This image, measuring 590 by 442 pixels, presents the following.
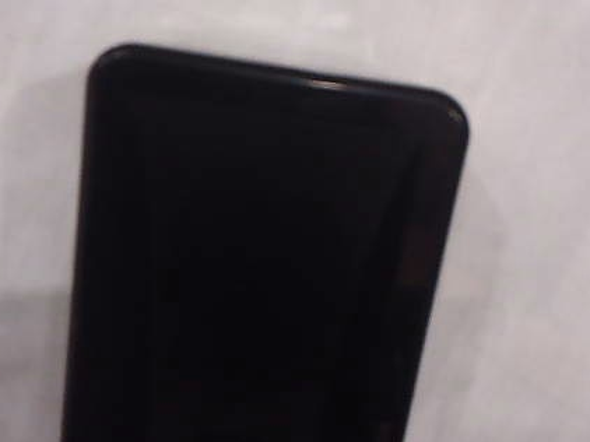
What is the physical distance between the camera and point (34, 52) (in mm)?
112

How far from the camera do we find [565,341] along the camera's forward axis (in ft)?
0.42

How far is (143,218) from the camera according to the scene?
3.36 inches

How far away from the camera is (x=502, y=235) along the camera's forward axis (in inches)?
4.80

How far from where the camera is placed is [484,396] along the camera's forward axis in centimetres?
12.9

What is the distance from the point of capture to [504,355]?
5.02 inches

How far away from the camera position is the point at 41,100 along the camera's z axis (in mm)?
115

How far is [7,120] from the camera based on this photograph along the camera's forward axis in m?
0.12
